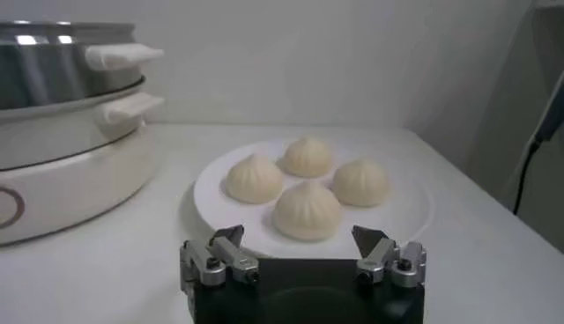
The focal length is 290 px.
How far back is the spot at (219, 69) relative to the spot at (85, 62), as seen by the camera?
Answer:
by 12.6 inches
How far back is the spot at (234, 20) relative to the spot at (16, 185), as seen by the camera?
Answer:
by 11.8 inches
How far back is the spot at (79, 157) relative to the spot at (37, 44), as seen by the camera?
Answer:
by 2.0 inches
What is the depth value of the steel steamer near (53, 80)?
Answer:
Estimated at 10.8 inches.
